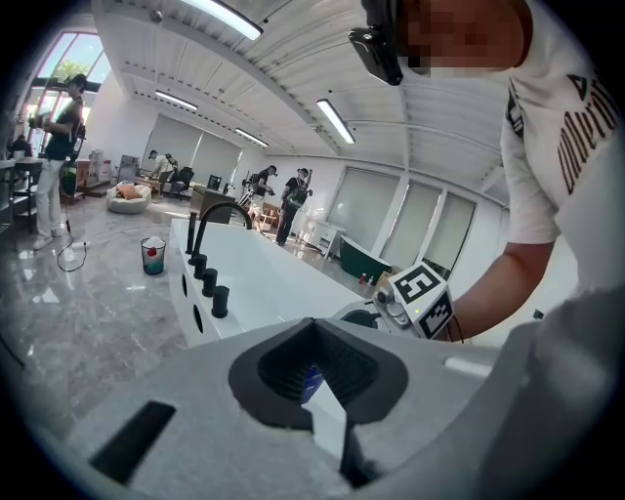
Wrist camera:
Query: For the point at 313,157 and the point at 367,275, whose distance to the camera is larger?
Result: The point at 313,157, I'd say.
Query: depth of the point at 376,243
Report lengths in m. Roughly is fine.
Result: Its depth is about 3.5 meters.
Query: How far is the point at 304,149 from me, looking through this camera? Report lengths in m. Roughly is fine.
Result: 4.4 meters or so.
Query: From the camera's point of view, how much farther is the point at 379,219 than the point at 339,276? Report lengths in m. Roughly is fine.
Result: Something like 0.6 meters.
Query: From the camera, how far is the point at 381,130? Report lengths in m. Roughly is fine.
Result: Maybe 2.3 meters.
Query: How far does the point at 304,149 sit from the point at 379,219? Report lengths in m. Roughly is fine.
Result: Roughly 3.3 meters in a straight line.
